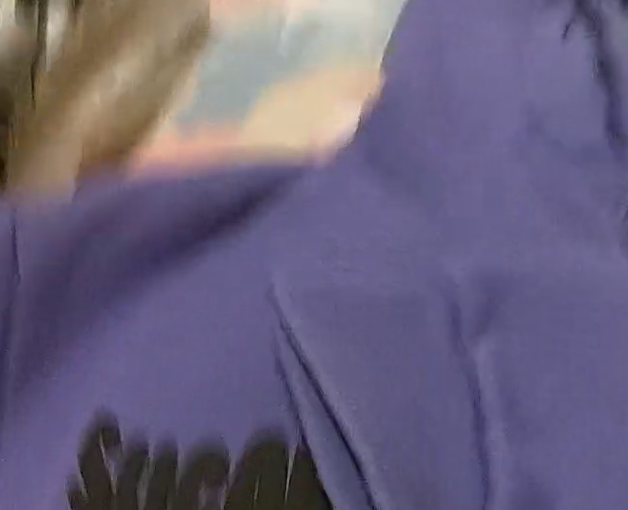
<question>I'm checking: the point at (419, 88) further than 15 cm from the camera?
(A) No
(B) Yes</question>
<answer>(B)</answer>
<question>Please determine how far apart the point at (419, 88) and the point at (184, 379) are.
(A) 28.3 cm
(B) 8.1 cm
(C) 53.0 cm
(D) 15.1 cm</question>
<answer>(D)</answer>
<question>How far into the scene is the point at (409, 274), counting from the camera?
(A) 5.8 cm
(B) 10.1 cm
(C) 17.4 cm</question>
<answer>(C)</answer>
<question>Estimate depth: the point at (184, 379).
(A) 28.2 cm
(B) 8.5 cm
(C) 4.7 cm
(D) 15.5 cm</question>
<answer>(D)</answer>
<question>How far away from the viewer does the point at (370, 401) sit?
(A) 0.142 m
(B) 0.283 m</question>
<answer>(A)</answer>
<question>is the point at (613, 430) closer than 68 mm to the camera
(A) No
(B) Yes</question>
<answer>(A)</answer>
